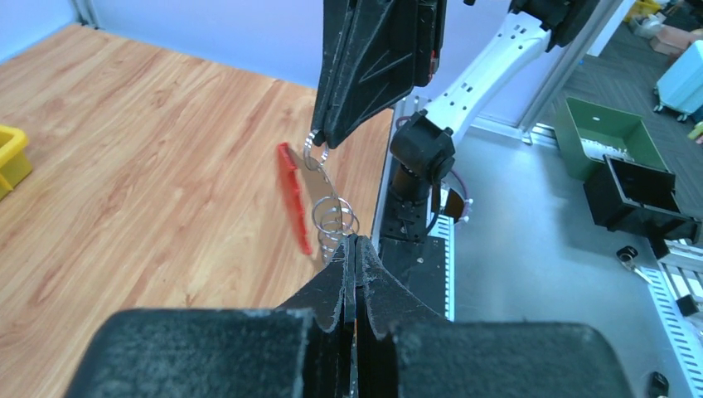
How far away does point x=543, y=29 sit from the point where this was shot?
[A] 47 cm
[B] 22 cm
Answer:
[A]
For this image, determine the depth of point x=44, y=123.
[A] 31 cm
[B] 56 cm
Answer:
[B]
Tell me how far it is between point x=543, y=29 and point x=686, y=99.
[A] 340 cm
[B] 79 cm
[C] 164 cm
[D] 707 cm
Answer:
[A]
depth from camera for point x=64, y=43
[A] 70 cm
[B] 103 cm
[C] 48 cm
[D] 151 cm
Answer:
[A]
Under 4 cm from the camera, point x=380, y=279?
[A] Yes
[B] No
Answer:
[B]
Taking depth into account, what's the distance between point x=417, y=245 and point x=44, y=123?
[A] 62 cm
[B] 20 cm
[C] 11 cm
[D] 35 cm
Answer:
[A]
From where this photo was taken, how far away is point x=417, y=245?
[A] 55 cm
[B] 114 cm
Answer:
[A]
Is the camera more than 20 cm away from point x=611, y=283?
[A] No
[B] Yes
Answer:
[B]
